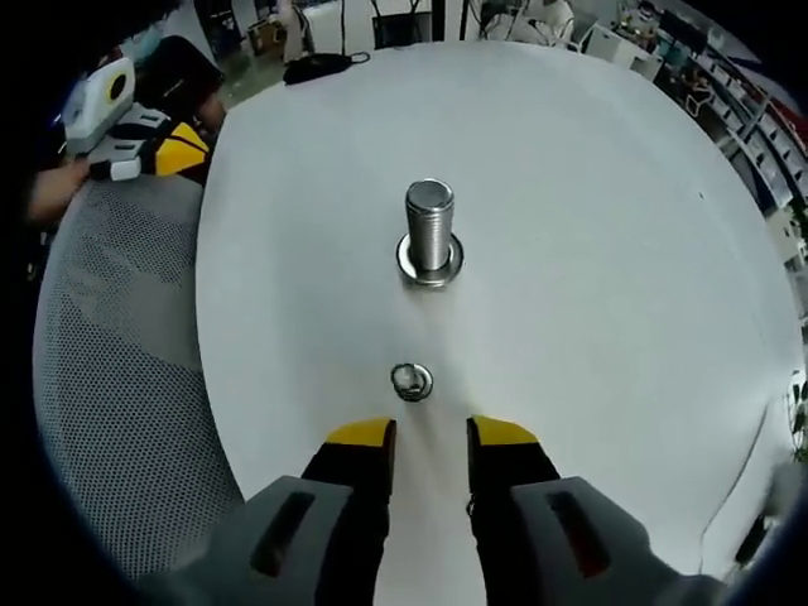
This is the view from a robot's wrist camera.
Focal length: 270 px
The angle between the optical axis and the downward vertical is 20°.
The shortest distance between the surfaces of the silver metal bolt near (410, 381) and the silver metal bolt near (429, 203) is 1.9 inches.
